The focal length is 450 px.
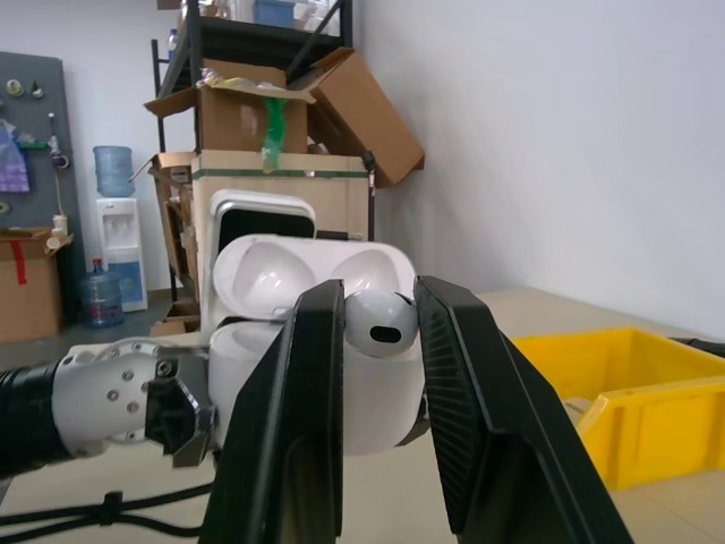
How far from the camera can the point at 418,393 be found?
0.109m

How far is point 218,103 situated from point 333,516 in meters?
1.108

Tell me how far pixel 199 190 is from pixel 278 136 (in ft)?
0.735

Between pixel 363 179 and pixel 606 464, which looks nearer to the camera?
pixel 606 464

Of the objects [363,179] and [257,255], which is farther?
[363,179]

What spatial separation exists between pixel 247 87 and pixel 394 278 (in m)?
1.023

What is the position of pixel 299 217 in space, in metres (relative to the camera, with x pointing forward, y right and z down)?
(0.206, -0.026, -0.027)

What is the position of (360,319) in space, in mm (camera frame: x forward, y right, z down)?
(99, 1, 10)

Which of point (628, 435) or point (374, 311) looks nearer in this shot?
point (374, 311)

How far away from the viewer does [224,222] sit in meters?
0.187

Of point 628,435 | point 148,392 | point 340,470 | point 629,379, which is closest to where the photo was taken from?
point 340,470

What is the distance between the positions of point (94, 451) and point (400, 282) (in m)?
0.223

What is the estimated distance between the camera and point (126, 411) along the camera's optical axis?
0.236 metres

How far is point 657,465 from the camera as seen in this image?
336 mm

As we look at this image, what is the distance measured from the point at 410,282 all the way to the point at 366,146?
1066 mm

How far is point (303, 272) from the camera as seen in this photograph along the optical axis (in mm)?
133

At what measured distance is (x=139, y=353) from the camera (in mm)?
248

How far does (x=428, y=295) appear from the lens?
0.085 m

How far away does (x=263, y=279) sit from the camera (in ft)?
0.449

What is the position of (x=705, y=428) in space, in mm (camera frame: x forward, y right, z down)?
(337, 264, 116)

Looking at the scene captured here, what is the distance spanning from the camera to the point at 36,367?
0.824 feet

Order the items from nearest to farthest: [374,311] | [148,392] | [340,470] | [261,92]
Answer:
[340,470] → [374,311] → [148,392] → [261,92]

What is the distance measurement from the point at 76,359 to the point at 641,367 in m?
0.512
